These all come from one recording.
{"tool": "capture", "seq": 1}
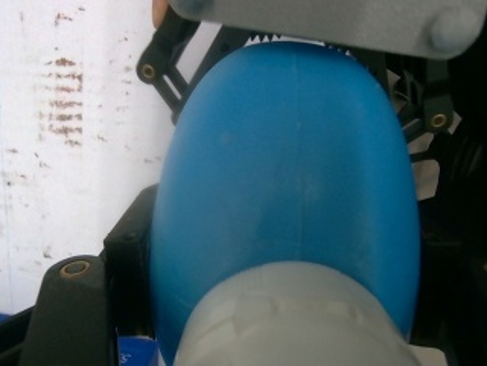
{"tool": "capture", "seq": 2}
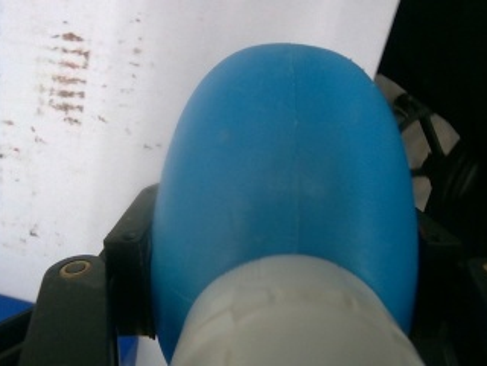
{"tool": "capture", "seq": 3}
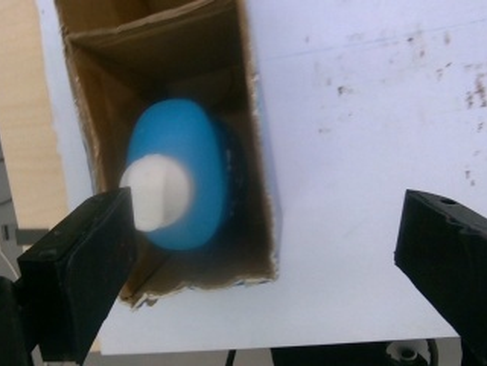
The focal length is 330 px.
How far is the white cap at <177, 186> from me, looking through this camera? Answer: 16.0cm
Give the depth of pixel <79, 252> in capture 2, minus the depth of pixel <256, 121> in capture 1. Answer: 23.5cm
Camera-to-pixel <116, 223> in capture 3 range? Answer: 8.5cm
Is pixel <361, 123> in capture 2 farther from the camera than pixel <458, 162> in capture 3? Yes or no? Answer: No
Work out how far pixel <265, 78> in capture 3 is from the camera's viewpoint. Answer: 32.9cm
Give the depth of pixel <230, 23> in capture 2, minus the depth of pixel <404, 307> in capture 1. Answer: 19.5cm
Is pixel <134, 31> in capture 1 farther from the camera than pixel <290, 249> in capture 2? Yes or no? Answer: Yes
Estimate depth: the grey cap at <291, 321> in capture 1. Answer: 5.0cm
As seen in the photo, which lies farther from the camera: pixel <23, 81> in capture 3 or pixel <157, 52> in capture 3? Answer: Pixel <23, 81> in capture 3
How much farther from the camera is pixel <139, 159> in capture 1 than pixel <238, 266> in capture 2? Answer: 22.6cm
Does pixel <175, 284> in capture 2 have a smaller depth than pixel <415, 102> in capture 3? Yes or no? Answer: Yes
